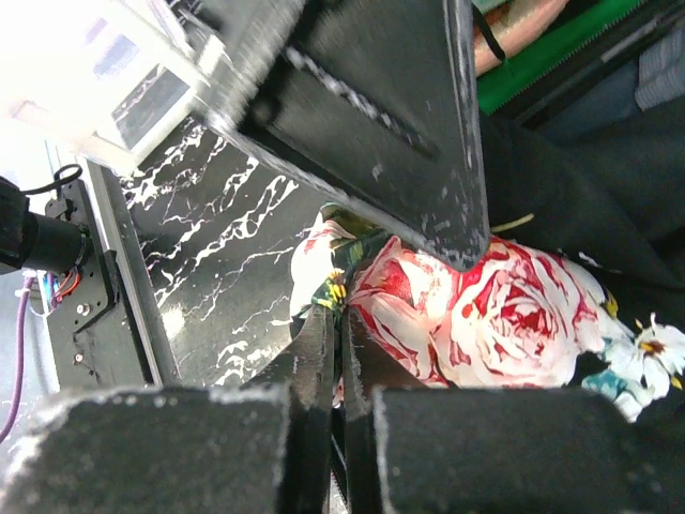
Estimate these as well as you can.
**Question:** Determine whether the spot at (42, 346) or the floral cloth at (483, 310) is closer to the camera.
**Answer:** floral cloth at (483, 310)

**Question:** Determine whether the spot at (101, 94) or the spot at (574, 28) is closer to the camera.
**Answer:** spot at (574, 28)

**Question:** Determine whether the spot at (277, 267) or the spot at (462, 209) is closer to the camera.
**Answer:** spot at (462, 209)

